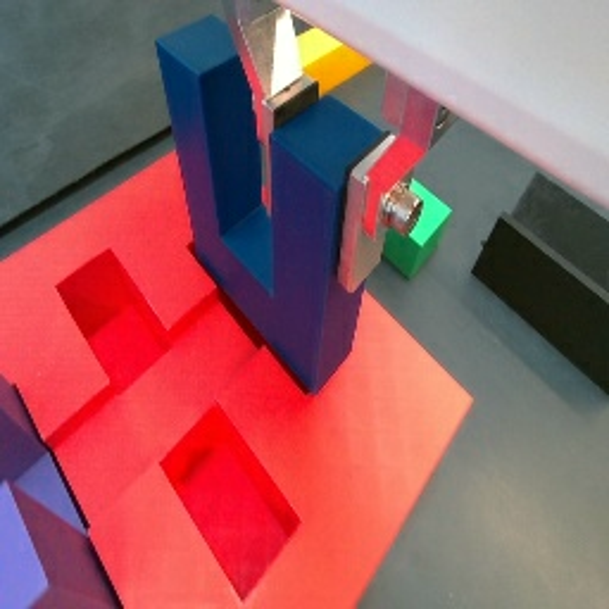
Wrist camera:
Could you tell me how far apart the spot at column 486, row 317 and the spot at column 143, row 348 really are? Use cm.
About 25.3 cm

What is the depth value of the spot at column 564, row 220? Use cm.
About 30.7 cm

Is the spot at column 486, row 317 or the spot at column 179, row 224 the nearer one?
The spot at column 179, row 224

